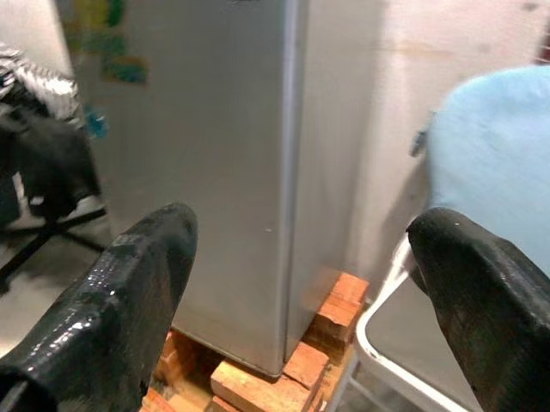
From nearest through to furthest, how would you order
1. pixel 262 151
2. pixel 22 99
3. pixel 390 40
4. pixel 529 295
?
pixel 529 295
pixel 262 151
pixel 390 40
pixel 22 99

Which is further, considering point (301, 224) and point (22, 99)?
point (22, 99)

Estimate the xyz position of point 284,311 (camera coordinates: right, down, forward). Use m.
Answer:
(0.018, 0.197, 0.627)

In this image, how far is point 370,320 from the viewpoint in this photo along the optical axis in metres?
0.617

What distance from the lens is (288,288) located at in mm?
603

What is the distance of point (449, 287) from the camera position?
0.083 metres

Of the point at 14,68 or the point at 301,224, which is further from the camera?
the point at 14,68

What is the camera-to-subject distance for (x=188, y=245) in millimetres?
93

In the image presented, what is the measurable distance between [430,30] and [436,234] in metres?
0.760

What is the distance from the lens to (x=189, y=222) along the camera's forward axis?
0.318 feet

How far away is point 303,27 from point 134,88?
0.294 meters

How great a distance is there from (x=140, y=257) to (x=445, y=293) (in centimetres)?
7.2

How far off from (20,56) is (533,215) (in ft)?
5.025

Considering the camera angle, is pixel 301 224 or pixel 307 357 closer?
pixel 301 224

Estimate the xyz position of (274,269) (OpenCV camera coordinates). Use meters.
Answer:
(0.001, 0.109, 0.564)

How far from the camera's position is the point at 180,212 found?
94 millimetres

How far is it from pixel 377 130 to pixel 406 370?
1.758 ft

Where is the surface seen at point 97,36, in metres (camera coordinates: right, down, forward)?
(-0.272, -0.258, 0.526)

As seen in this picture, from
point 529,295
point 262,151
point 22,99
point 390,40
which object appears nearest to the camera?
point 529,295

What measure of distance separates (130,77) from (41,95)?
843mm

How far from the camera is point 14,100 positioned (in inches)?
42.77

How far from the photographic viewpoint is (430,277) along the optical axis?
0.093 metres

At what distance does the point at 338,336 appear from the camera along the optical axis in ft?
2.937
